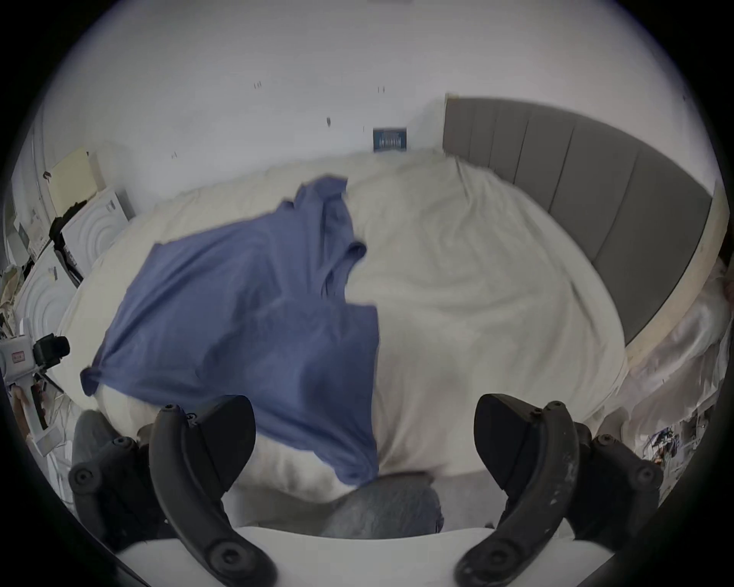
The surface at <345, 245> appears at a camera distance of 34.1 centimetres.
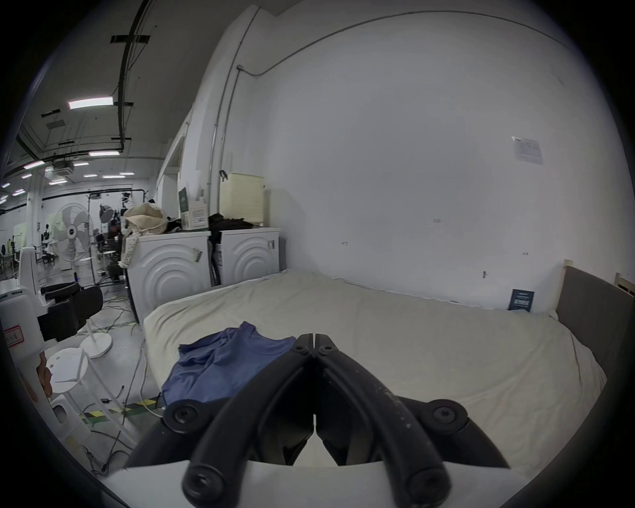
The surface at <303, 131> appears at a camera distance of 148.4 centimetres.
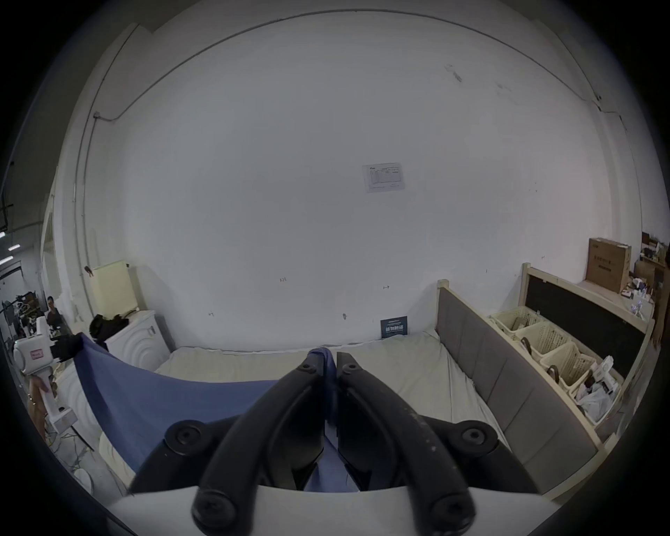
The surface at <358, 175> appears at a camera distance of 102.7 centimetres.
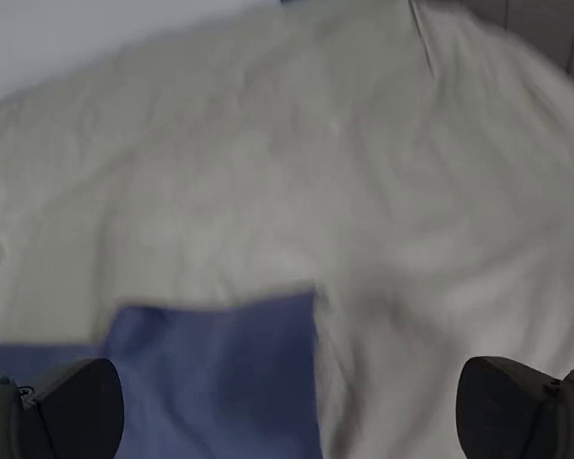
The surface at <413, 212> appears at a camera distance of 31.6 centimetres.
